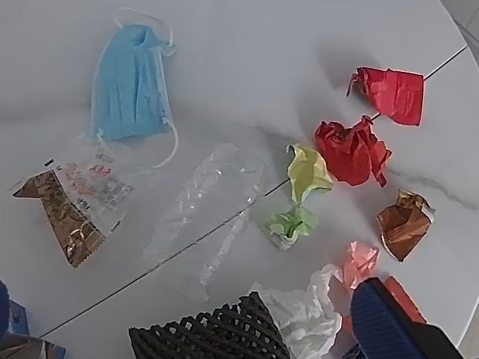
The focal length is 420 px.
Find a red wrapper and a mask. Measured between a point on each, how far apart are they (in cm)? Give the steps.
Red wrapper: pixel (356, 155), depth ~ 37.5 cm
Mask: pixel (127, 90), depth ~ 41.0 cm
Difference across the image ~ 22.8 cm
Depth difference = 41.0 - 37.5 = 3.5 cm
Straight-line distance = sqrt(difference across the image**2 + depth difference**2) = sqrt(22.8**2 + 3.5**2) = 23.1 cm
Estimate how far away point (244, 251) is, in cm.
35.8
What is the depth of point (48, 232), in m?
0.363
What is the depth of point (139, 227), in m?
0.368
